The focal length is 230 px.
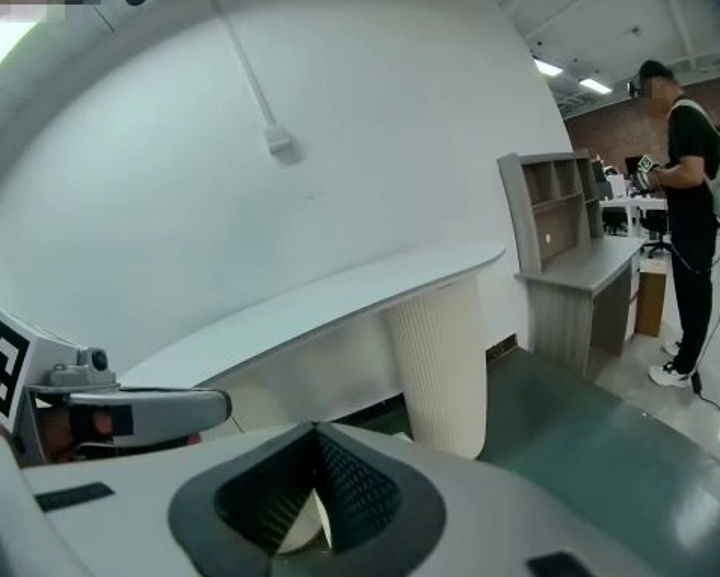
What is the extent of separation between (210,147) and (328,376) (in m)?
1.08

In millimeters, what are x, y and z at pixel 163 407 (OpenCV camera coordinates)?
(-117, 71, 95)

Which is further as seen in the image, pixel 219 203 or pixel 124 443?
pixel 219 203

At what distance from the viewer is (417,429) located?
0.73 m

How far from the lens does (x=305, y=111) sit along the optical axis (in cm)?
77.4

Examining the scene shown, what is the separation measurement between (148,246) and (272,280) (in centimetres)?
53.4

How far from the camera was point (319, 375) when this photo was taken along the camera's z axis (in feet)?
3.15

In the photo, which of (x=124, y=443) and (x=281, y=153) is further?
(x=281, y=153)

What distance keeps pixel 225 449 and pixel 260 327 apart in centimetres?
47.6

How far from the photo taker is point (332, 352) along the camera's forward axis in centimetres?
96.1

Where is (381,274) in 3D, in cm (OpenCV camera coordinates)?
(5.9, -4.0, 64.2)

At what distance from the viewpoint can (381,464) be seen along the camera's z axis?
0.07 metres

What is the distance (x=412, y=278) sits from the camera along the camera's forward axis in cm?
49.6

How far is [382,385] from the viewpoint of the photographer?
105.0 cm

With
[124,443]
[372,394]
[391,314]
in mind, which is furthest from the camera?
[372,394]

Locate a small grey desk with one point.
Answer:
[571, 280]

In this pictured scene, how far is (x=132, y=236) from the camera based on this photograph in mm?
640

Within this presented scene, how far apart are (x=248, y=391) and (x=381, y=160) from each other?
0.94 meters
